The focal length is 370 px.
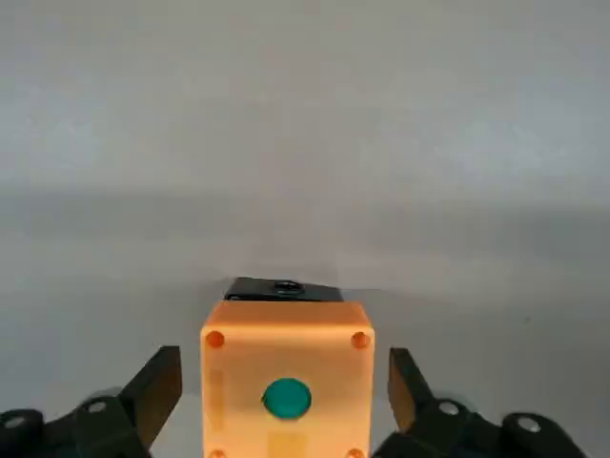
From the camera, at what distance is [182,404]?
25.0 cm

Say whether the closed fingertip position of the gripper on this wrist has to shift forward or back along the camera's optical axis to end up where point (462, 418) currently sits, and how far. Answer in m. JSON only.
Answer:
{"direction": "back", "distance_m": 0.064}

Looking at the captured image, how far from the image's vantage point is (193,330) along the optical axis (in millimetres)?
244

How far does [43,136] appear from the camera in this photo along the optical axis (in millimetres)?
224

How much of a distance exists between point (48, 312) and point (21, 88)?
140 millimetres

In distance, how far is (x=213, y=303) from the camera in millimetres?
241

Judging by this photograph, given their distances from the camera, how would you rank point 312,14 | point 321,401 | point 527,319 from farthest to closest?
point 527,319
point 312,14
point 321,401

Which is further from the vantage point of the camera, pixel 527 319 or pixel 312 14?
pixel 527 319

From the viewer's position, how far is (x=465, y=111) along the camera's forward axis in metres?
0.23

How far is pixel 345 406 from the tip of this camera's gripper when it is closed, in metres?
0.04

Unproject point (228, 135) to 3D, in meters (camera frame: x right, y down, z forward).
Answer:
(-0.048, -0.061, 0.227)

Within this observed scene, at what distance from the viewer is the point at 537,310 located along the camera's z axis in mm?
247

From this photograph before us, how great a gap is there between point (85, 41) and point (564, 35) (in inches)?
11.32

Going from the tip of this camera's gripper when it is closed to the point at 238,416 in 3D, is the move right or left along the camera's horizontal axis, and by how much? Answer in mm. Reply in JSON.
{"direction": "left", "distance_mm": 21}

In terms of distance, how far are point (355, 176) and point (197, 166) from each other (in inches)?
3.88

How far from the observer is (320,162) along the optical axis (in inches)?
9.07

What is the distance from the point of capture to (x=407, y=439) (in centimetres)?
7.8

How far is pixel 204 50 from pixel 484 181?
0.626ft

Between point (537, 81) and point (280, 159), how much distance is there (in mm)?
166

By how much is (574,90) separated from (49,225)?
13.37 inches

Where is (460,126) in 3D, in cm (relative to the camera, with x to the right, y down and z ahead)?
(9.6, -6.7, 22.9)

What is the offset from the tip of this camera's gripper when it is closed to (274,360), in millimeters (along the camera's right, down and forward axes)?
(-6, 3, 2)

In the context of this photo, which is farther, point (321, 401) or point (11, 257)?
point (11, 257)

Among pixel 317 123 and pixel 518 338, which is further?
pixel 518 338

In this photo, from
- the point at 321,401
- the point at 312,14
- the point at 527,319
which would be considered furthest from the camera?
the point at 527,319

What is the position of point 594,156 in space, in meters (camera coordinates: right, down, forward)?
(0.183, -0.050, 0.234)

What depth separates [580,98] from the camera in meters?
0.23
